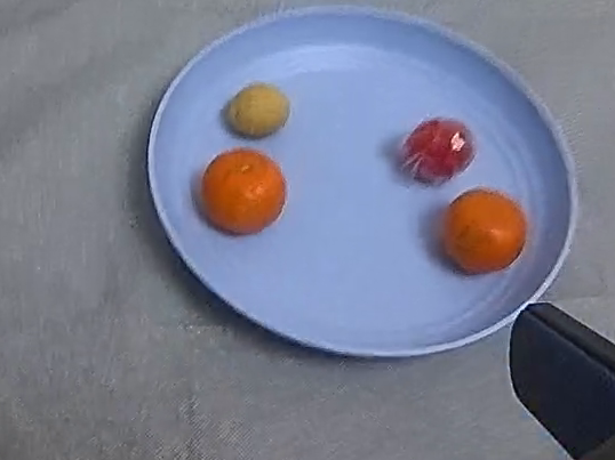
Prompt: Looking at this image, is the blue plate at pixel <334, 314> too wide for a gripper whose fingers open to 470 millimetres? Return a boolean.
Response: false

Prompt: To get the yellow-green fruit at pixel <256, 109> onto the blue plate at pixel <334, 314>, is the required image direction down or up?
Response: down

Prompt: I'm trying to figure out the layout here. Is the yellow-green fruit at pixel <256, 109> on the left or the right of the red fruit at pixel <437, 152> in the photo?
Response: left

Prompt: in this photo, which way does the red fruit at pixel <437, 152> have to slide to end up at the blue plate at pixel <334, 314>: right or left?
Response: left

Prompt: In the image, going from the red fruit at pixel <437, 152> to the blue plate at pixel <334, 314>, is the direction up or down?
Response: down

